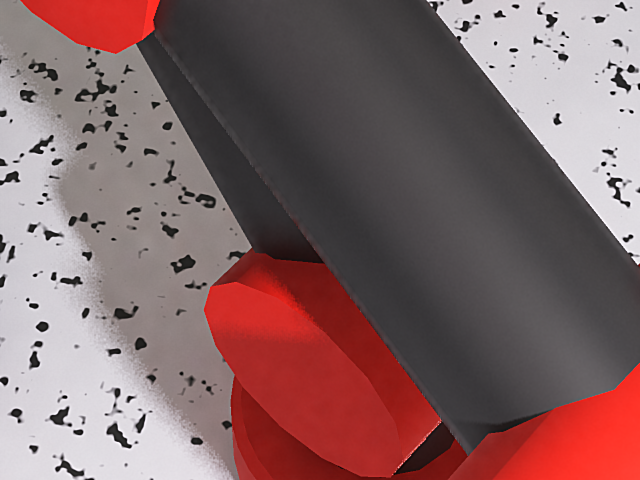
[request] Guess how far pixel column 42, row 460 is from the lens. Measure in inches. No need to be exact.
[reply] 25
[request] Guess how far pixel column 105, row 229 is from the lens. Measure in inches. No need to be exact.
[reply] 28
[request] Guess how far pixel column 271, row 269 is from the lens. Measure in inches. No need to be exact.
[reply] 20
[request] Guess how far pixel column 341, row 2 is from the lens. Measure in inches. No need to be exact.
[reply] 17
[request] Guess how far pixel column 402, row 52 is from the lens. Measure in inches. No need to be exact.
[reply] 17
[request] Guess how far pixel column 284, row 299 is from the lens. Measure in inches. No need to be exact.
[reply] 20
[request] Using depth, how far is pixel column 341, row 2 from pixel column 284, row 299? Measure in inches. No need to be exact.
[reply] 4
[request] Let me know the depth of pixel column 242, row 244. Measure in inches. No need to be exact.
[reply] 27
